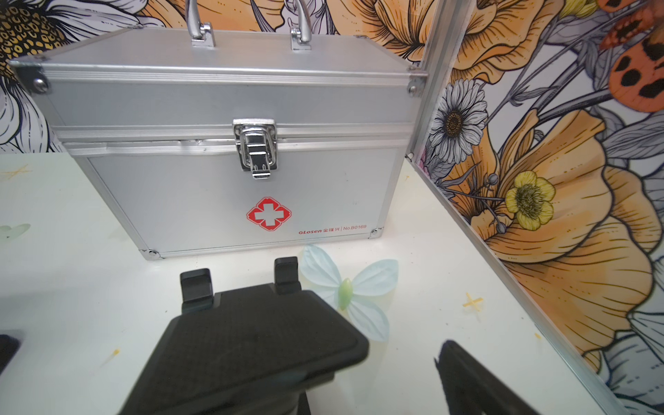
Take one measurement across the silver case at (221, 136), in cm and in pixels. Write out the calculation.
Real size ≈ 25.2 cm
Edge pixels: (68, 151), (416, 117)
Apparent size = sqrt((416 - 68)^2 + (151 - 117)^2) = 350 px
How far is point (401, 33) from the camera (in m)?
0.373
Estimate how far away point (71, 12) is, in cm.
28.2
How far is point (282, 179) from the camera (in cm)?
20.1
